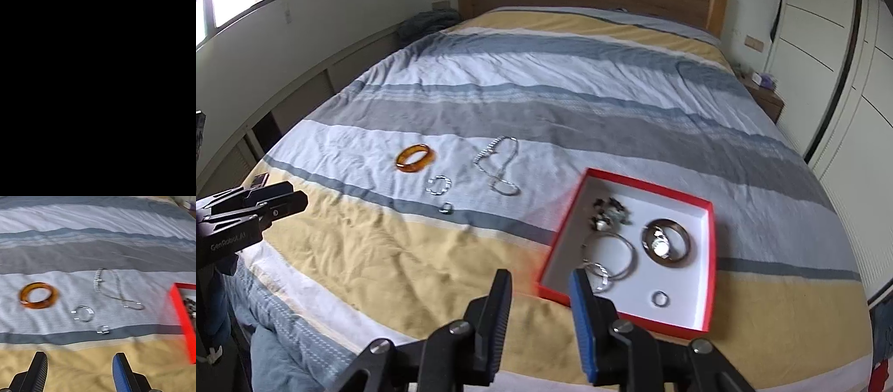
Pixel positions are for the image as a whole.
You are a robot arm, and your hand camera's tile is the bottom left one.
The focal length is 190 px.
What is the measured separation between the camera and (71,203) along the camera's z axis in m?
0.939

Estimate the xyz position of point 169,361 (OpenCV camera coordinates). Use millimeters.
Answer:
(131, 120, 316)

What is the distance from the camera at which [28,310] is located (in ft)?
1.196

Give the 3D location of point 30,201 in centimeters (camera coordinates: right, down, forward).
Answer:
(-35.7, -51.2, 92.3)

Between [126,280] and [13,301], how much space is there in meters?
0.273

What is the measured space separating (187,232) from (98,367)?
2.853ft

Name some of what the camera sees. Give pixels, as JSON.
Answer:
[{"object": "silver chain necklace", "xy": [114, 289]}, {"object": "amber bangle", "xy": [39, 296]}, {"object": "silver ring", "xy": [102, 330]}, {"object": "small silver bracelet", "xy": [83, 313]}]

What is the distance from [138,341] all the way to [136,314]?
0.220ft

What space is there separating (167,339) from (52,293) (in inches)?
10.09

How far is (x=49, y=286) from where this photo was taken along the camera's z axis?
0.415m

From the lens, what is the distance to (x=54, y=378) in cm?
26.7

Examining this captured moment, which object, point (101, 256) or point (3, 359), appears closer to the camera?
point (3, 359)

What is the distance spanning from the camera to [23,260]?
0.496 metres

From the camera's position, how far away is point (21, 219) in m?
0.710

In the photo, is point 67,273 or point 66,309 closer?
point 66,309

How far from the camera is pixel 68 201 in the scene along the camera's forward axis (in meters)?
0.952

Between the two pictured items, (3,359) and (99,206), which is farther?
(99,206)

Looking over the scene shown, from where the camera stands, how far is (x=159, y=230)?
2.601 feet
